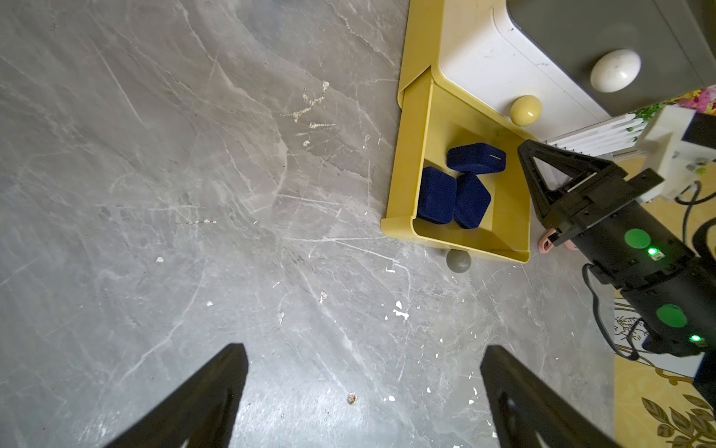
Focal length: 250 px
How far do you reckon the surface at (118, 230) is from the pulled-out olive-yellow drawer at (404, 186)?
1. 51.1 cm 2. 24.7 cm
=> 2
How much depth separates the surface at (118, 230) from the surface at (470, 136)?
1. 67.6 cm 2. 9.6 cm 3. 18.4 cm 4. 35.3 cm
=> 3
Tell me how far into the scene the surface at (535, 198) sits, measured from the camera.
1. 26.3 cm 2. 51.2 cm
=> 1
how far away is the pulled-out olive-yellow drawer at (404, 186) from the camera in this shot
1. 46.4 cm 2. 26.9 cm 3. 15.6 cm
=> 2
